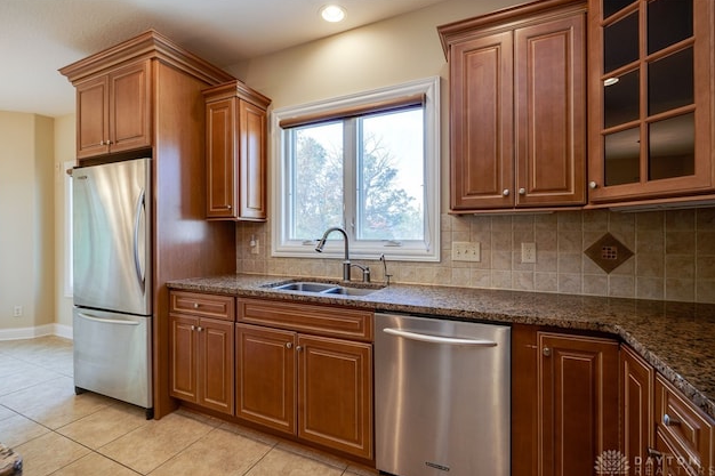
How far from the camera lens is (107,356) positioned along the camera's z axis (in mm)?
2444

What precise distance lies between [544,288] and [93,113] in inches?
135

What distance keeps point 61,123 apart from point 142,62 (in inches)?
119

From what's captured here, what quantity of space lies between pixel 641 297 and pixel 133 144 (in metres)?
3.29

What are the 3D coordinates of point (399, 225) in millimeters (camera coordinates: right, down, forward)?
(303, -92, 2425)

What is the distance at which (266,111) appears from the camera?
2.83 m

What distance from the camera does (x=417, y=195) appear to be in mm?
2364

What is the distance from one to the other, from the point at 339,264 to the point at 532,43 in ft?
5.88

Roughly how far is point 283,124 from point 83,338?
228 cm

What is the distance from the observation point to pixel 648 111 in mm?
1333

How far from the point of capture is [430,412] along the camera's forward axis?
5.22ft

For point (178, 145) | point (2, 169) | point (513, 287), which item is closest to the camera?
point (513, 287)

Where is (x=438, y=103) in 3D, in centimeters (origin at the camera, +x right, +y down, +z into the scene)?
(53, -89, 220)

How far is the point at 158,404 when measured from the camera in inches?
90.3

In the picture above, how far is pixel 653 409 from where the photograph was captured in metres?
1.06

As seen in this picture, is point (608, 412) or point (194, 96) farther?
point (194, 96)

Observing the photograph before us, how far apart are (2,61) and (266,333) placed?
3458 millimetres

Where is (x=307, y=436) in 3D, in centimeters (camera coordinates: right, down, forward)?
(-28, 113, 190)

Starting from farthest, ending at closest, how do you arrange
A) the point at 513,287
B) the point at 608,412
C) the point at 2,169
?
the point at 2,169
the point at 513,287
the point at 608,412

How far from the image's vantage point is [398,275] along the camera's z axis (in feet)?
7.71

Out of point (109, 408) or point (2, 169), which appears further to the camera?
point (2, 169)

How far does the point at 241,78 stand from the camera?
299 centimetres

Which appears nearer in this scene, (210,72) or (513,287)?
(513,287)
